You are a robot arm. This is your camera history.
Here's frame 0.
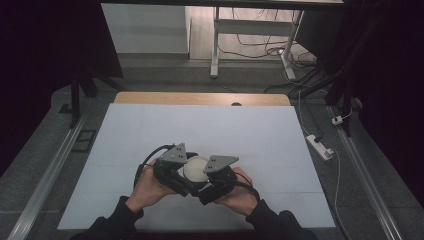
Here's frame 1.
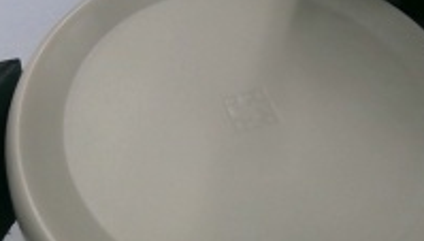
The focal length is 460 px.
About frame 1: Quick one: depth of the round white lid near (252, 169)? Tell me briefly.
Roughly 3.1 in.
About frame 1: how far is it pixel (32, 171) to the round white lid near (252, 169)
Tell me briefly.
1.4 in or so.
